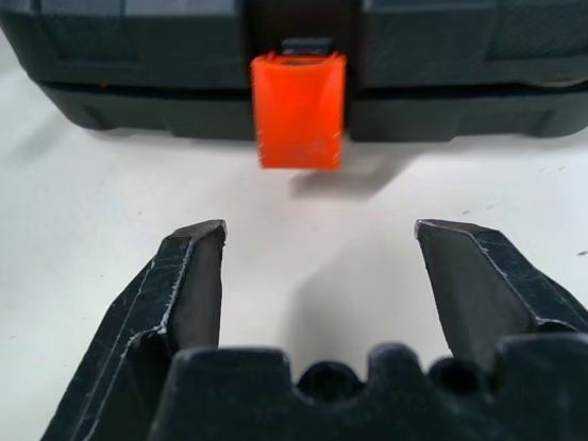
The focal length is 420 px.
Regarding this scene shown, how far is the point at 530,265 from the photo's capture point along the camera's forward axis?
72mm

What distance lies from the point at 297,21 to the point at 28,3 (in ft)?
0.286

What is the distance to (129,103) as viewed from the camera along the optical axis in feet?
0.520

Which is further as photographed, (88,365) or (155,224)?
(155,224)

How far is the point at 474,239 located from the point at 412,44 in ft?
0.242

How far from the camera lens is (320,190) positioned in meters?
0.158

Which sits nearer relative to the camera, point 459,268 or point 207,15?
point 459,268

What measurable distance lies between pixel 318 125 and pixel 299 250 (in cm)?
4.3

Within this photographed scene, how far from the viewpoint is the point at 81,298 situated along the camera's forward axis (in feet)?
0.454

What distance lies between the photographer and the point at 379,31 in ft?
0.408

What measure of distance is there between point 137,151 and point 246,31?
73mm

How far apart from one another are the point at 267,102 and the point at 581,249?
107 mm

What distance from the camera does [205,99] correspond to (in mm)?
148

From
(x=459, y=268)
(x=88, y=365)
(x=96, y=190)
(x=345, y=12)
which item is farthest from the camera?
(x=96, y=190)

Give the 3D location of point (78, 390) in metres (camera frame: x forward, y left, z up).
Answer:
(0.057, 0.029, -0.023)

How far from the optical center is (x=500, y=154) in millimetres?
159

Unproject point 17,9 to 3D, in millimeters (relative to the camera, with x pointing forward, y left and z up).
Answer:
(137, 89, 68)

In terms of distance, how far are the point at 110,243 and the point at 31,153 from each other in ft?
0.206

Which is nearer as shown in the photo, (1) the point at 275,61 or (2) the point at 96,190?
(1) the point at 275,61

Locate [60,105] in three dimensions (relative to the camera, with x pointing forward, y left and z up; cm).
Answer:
(16.8, 9.3, 4.6)

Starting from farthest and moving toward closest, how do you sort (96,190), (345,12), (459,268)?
(96,190) → (345,12) → (459,268)

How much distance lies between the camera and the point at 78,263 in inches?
5.73

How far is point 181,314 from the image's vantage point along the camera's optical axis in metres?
0.069
